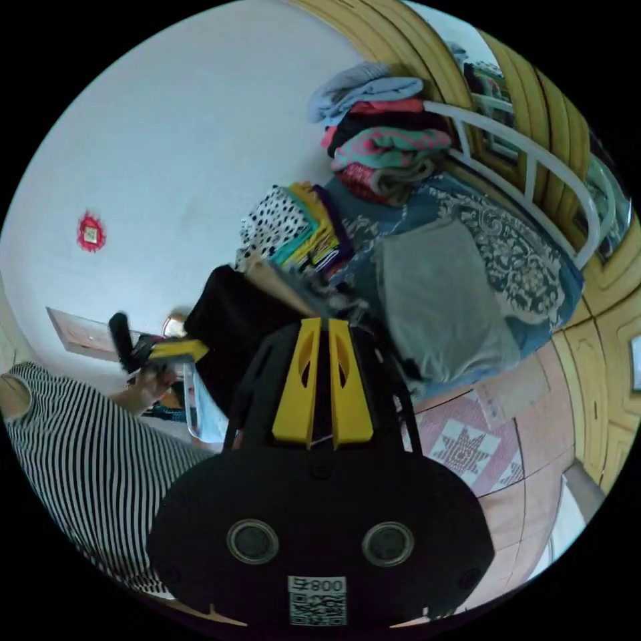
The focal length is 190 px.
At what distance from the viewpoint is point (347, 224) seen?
0.669 m

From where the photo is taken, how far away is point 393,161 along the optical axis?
0.407m

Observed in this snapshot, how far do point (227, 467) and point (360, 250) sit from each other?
66.2cm

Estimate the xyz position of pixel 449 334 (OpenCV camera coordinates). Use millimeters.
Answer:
(296, 23, 382)

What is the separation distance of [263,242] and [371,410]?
2.096 ft

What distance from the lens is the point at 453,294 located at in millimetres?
386

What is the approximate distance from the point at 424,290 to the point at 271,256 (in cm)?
44.3

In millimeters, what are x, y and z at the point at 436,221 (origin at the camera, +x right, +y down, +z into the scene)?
(329, -300, 437)

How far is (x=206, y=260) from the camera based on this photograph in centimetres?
99.9

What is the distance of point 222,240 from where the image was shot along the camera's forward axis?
92.7cm

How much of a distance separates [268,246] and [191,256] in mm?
772

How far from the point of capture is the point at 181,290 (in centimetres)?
112.4

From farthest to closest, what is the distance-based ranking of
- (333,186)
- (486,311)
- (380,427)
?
(333,186) > (486,311) > (380,427)

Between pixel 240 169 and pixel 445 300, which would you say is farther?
pixel 240 169

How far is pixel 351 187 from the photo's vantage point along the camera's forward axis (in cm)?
62.4

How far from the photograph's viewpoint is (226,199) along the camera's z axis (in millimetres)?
747

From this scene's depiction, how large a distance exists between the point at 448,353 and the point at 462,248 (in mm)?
275

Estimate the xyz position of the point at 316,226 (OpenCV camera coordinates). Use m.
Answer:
(-0.020, -0.285, 0.502)

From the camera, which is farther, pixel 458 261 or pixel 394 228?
pixel 394 228

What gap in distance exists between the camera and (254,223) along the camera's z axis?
0.641 meters

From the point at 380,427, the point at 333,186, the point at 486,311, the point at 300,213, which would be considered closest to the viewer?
the point at 380,427

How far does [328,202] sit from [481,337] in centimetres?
73.7

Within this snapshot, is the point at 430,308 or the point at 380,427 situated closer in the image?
the point at 380,427
